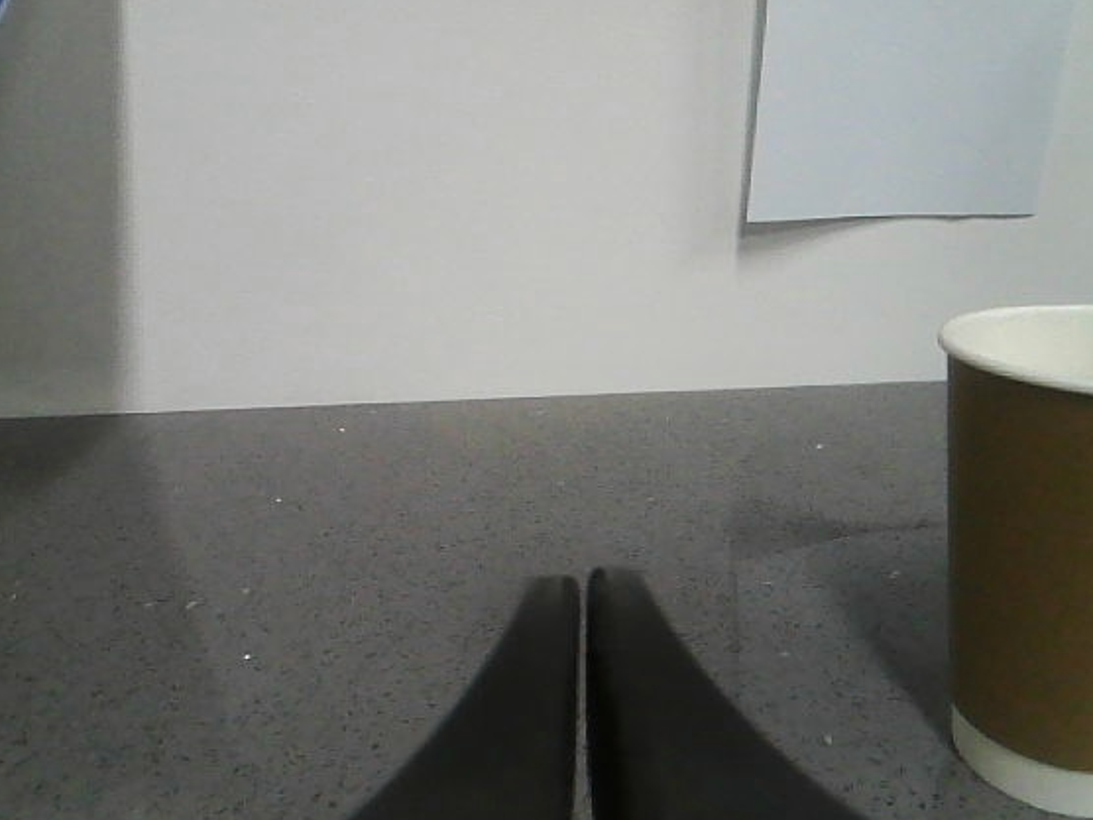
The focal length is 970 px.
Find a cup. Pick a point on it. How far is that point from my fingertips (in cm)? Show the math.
Where the fingertips would meet: at (579, 631), depth: about 12.0 cm
Cup: at (1084, 408), depth: about 23.8 cm
Forward = object depth - fingertip depth = 23.8 - 12.0 = 11.8 cm
Right of the fingertips: about 12.2 cm
Down from the fingertips: about -2.5 cm
Straight-line distance = sqrt(forward^2 + right^2 + down^2) = sqrt(11.8^2 + 12.2^2 + (-2.5)^2) = 17.2 cm
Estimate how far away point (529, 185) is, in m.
0.623
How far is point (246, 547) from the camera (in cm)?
43.4
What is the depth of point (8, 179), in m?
0.590
